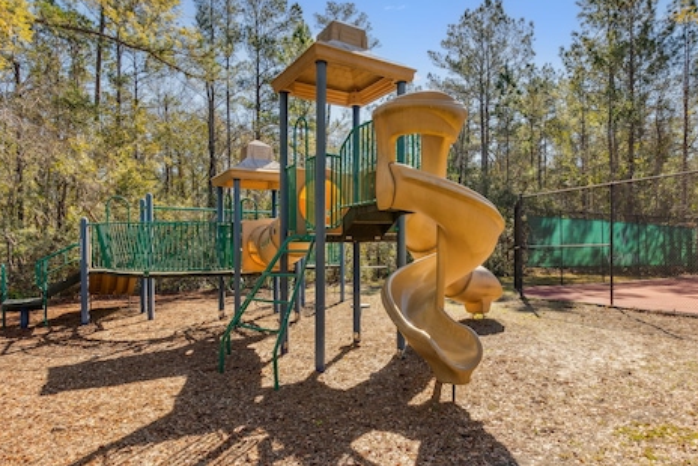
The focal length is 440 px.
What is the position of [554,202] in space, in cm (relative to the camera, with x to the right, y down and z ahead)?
(1388, -207, 2873)

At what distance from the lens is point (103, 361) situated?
6.85 meters

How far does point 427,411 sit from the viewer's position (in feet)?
14.3

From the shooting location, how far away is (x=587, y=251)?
17.8 metres

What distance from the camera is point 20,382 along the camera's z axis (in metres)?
5.87

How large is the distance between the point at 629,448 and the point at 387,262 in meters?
14.0

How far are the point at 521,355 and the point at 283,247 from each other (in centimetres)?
368

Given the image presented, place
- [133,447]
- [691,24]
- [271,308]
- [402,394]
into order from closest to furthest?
[133,447]
[402,394]
[271,308]
[691,24]

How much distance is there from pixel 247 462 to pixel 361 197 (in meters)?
3.22

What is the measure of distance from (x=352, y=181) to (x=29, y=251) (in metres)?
12.5

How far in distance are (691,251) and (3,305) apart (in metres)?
24.3

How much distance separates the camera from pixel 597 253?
17.9 metres

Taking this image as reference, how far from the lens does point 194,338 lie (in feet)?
27.0

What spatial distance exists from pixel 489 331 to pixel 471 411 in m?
3.58

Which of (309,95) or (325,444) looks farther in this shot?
(309,95)

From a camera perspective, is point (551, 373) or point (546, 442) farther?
point (551, 373)

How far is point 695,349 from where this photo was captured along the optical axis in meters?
6.05

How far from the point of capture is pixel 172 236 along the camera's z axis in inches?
350

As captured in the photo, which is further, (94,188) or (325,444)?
(94,188)

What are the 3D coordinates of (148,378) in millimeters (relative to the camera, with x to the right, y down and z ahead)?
(-2613, 1912, 5916)

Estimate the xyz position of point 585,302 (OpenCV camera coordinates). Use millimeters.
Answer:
(6029, 1774, 10678)

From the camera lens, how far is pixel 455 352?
177 inches

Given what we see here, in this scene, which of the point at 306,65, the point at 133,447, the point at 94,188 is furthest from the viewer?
the point at 94,188
